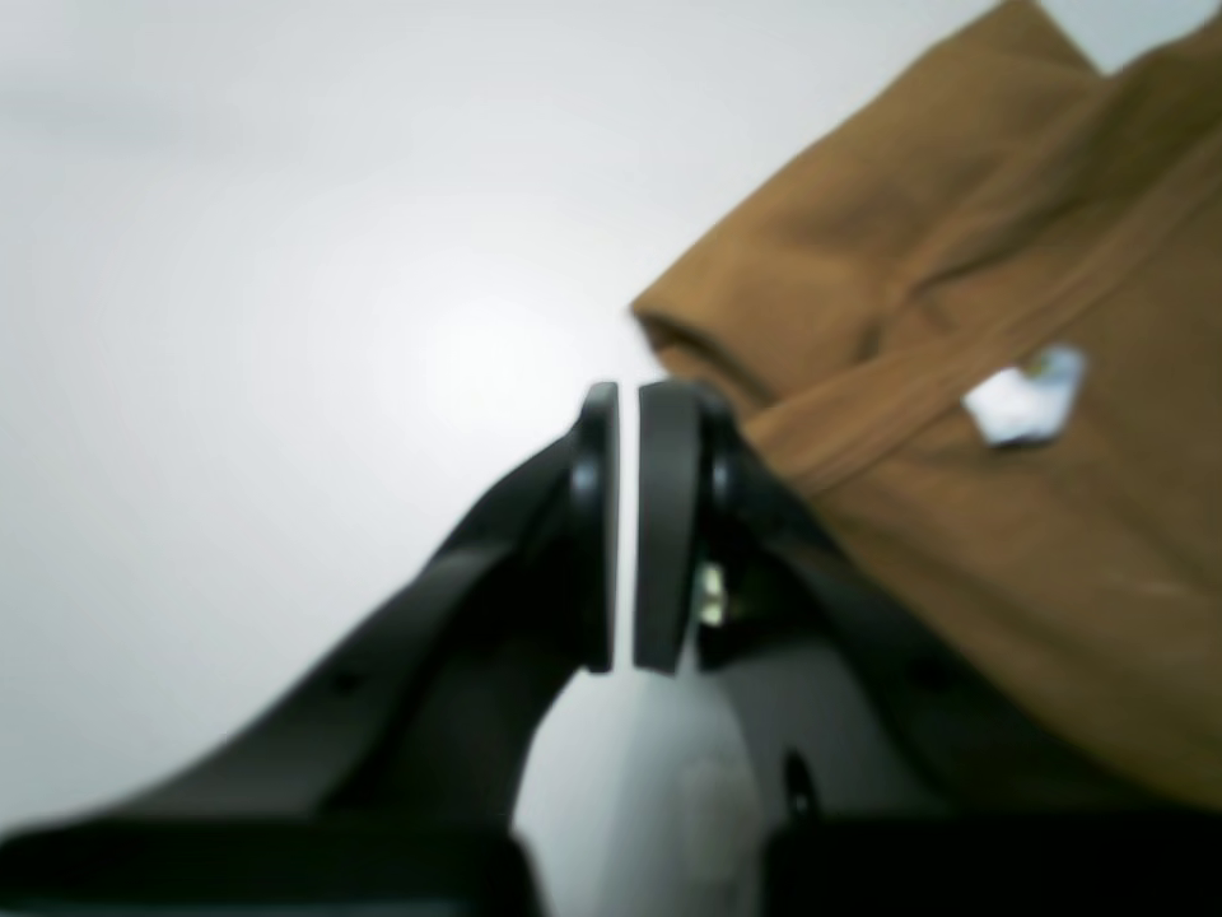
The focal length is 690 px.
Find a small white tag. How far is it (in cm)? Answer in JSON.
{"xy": [1021, 403], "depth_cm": 15.7}
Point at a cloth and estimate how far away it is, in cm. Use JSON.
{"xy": [1162, 214], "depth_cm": 16.5}
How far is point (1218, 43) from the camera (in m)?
0.164
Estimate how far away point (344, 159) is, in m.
0.186
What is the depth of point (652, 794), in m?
0.171
